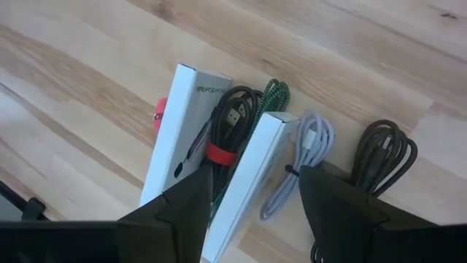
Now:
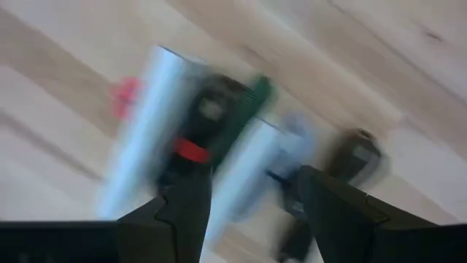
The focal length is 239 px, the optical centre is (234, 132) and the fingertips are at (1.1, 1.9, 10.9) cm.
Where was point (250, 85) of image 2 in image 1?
[266, 91]
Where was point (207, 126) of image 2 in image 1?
[232, 132]
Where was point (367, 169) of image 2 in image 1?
[391, 156]
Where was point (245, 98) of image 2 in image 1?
[263, 103]
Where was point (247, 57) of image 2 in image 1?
[264, 68]
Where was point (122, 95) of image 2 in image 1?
[159, 113]
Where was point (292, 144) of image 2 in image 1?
[311, 140]
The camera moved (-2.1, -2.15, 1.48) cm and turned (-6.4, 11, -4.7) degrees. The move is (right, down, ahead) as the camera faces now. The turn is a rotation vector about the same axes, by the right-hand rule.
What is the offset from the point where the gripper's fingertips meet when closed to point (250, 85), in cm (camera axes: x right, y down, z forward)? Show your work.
Same point in image 1: (266, 91)
Lens distortion: small
Corrected for the turn = (266, 91) rotated by (6.4, -11, 4.7) degrees = (225, 64)
Disparity in x = 225 - 250 = -25 px
Pixels from centre = 225 - 234 = -9 px
Depth = (focal length × move right - pixels from centre × move ahead) / disparity = (239 × (-2.1) - (-9) × 1.48) / (-25) = (-501.9 - (-13.32)) / (-25) = -488.58 / (-25) = 19.5 cm
Right of the camera = (x - centre x) × depth / focal length = (250 - 234) × 19.5 / 239 = 1.3 cm
Down from the camera = (y - centre y) × depth / focal length = (85 - 132) × 19.5 / 239 = -3.8 cm
From the fingertips = (right, down, depth) - fingertips = (1.3, -3.8, 19.5) - (1.1, 1.9, 10.9) = (0.2, -5.7, 8.6) cm
Between the fingers? no
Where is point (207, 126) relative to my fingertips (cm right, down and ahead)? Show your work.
Same point in image 1: (232, 132)
Lens distortion: small
Corrected for the turn = (232, 132) rotated by (6.4, -11, 4.7) degrees = (186, 103)
Disparity in y = 103 - 126 = -23 px
Pixels from centre = 103 - 132 = -29 px
Depth = (focal length × move down - pixels from centre × move ahead) / disparity = (239 × (-2.15) - (-29) × 1.48) / (-23) = (-513.85 - (-42.92)) / (-23) = -470.93 / (-23) = 20.5 cm
Right of the camera = (x - centre x) × depth / focal length = (207 - 234) × 20.5 / 239 = -2.3 cm
Down from the camera = (y - centre y) × depth / focal length = (126 - 132) × 20.5 / 239 = -0.5 cm
From the fingertips = (right, down, depth) - fingertips = (-2.3, -0.5, 20.5) - (1.1, 1.9, 10.9) = (-3.4, -2.4, 9.6) cm
Between the fingers? no
